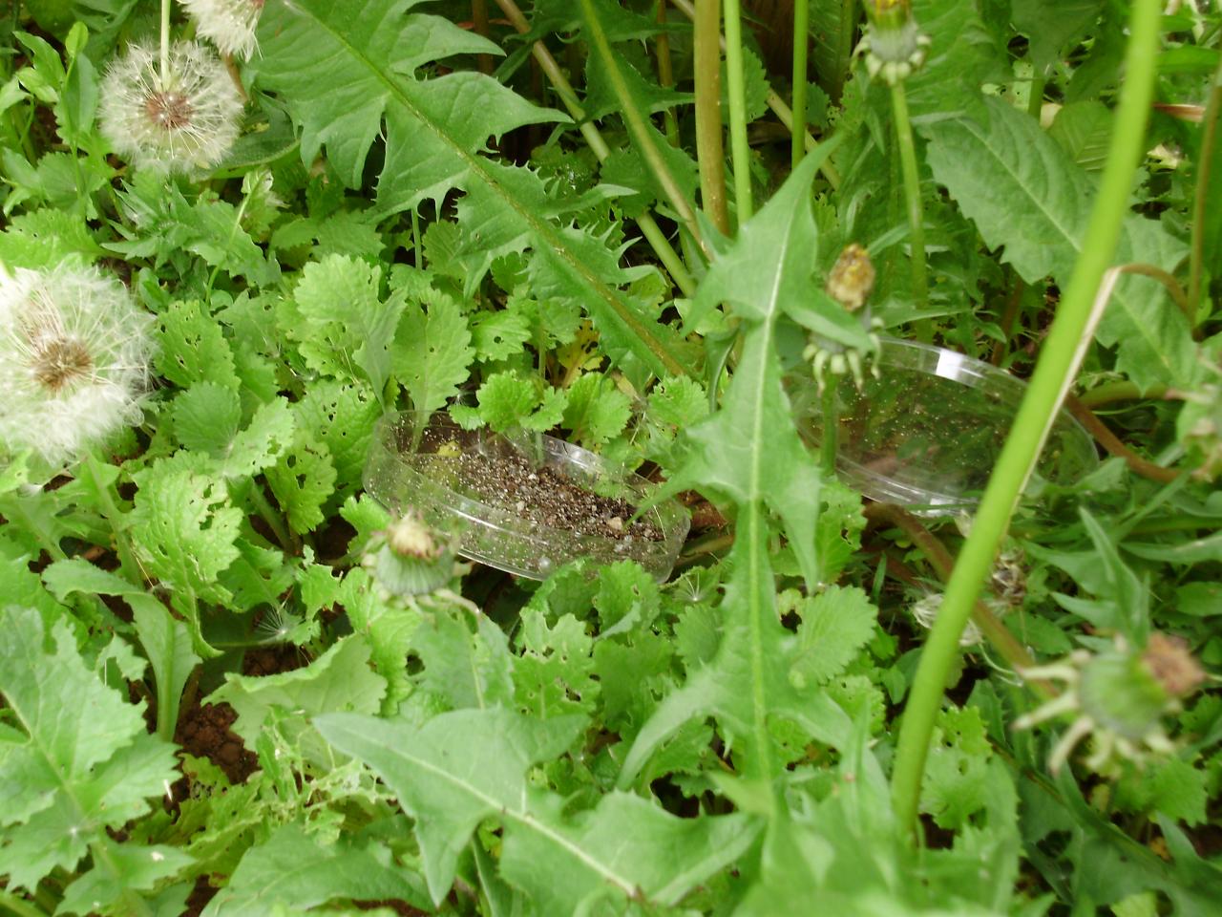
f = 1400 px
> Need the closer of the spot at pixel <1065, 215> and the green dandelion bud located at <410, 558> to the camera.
The green dandelion bud located at <410, 558>
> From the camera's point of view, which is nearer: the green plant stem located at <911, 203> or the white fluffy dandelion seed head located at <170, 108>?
The green plant stem
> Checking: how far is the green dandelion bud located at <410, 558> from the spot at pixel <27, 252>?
17.0 centimeters
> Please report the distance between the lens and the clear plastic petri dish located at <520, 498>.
38.8 centimeters
